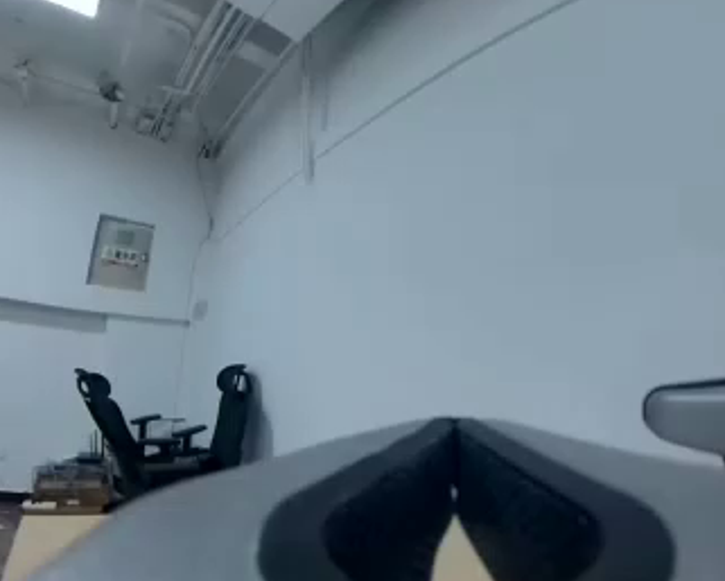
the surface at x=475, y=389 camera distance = 0.822 m
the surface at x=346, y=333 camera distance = 1.261 m
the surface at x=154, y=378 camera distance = 2.526 m
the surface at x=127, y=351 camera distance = 2.438 m
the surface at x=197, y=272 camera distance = 2.787 m
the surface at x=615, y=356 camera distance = 0.568 m
